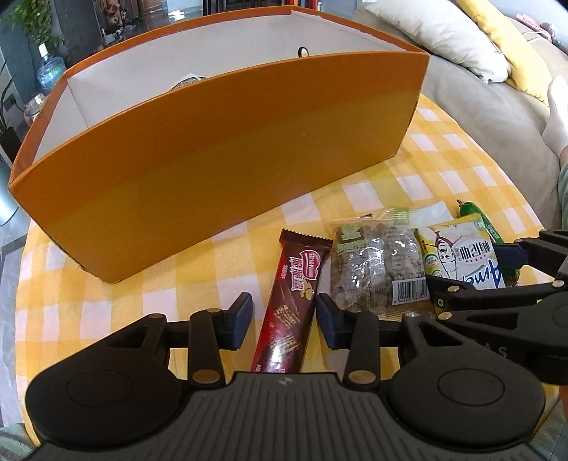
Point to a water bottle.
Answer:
(50,69)

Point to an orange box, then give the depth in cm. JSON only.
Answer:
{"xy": [220, 156], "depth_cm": 14.1}

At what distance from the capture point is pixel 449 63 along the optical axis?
466 mm

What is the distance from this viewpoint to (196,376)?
0.060 metres

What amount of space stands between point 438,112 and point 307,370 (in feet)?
1.229

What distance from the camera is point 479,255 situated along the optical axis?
0.509ft

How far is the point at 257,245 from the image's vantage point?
190mm

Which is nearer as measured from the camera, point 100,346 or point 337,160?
point 100,346

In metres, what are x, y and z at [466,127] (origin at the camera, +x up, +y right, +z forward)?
(0.221, 0.363, 0.409)

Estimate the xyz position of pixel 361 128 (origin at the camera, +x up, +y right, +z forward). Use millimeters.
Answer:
(83, 58, 186)

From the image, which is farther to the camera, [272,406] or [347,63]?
[347,63]

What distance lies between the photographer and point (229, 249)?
0.188 metres

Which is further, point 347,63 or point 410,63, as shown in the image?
point 410,63

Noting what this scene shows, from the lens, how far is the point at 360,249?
16.2cm

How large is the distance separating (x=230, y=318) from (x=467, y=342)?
0.092m

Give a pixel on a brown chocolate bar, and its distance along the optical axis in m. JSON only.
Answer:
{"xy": [289, 305], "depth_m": 0.152}

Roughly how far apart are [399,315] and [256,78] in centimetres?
16.2

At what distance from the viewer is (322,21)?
0.750 ft

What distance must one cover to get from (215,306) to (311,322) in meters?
0.063

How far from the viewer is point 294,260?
0.553ft
